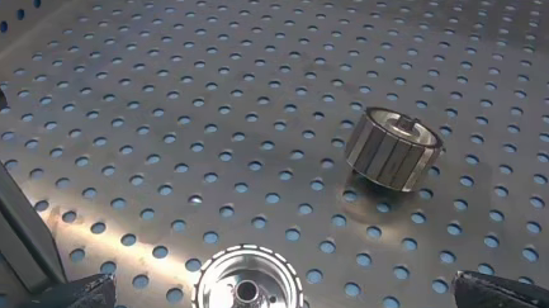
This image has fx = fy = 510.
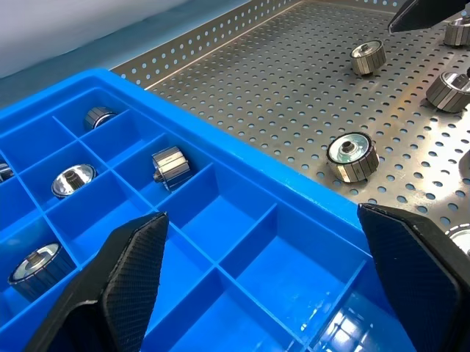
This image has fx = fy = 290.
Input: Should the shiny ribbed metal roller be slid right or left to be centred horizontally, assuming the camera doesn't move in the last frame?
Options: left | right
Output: left
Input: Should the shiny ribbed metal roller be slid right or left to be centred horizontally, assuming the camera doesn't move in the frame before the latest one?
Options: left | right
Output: left
